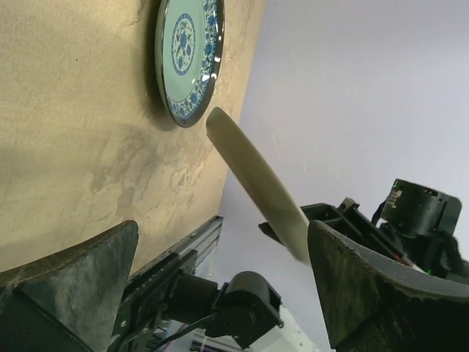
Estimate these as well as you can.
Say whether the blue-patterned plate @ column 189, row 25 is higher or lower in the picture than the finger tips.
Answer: Higher
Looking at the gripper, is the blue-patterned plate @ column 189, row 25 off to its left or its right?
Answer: Left
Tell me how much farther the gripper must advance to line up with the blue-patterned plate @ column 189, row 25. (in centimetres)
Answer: Roughly 20.9 cm
